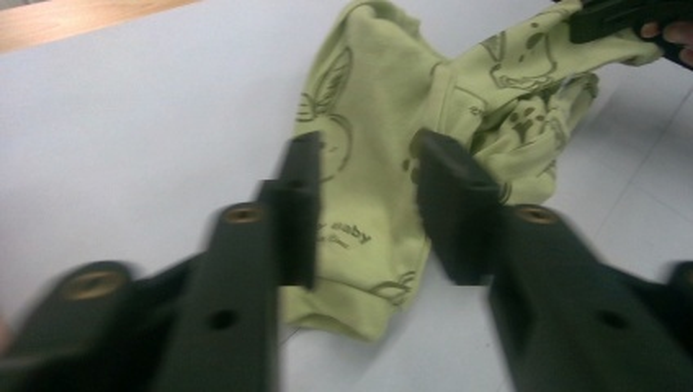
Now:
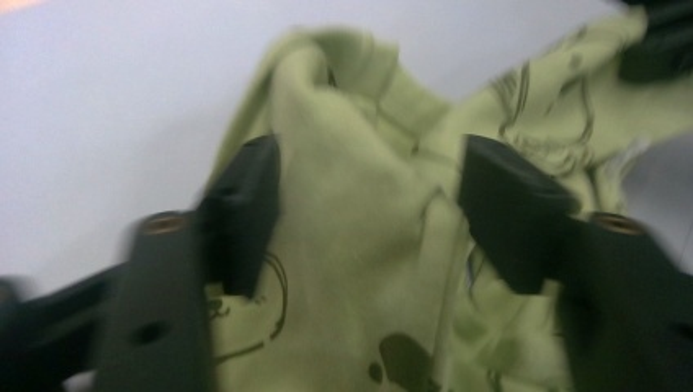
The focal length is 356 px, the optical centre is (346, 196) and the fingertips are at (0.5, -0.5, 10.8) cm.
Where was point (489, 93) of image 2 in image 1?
[480, 49]
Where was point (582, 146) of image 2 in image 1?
[545, 77]
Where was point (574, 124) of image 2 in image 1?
[540, 69]
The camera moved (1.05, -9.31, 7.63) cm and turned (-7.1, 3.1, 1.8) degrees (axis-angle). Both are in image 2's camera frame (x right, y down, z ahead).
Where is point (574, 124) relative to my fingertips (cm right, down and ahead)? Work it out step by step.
In image 1: (540, 69)
Lens distortion: small
Corrected for the turn = (540, 69) rotated by (7.1, -3.1, -1.8) degrees = (521, 15)
Shift in y = 15 - 124 = -109 px
Pixels from centre = 15 - 196 = -181 px
Depth = (focal length × move down - pixels from centre × move ahead) / shift = (356 × (-9.31) - (-181) × 7.63) / (-109) = (-3314.36 - (-1381.03)) / (-109) = -1933.33 / (-109) = 17.7 cm
Right of the camera ≈ 11.5 cm
Down from the camera ≈ -3.6 cm
From the fingertips = (right, down, depth) - fingertips = (11.5, -3.6, 17.7) - (0.5, -0.5, 10.8) = (11.0, -3.1, 6.9) cm
Would closing now pinch that exact spot? no
